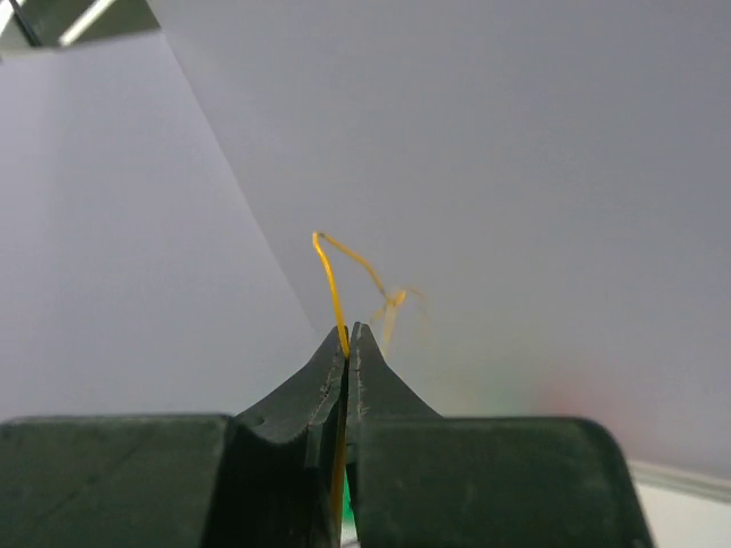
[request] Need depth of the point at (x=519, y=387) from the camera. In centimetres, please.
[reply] 82.4
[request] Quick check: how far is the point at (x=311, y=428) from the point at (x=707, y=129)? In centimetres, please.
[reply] 56.7
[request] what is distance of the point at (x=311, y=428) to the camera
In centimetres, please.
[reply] 6.8
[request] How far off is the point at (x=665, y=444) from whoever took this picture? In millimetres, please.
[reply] 714
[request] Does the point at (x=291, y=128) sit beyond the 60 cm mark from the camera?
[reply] Yes.
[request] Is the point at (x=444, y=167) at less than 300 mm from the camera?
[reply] No.
